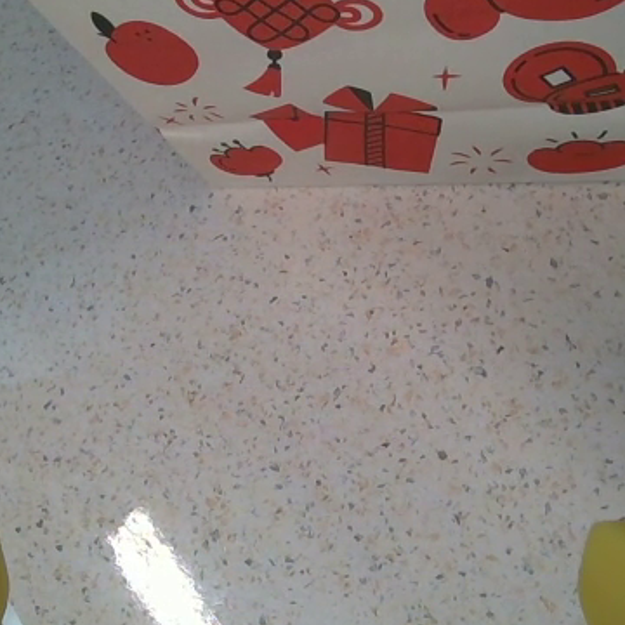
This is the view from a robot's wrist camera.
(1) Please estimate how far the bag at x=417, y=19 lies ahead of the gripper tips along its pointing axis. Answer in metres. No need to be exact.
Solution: Approx. 0.16 metres
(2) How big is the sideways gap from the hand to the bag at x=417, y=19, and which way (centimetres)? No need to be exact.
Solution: 4 centimetres right
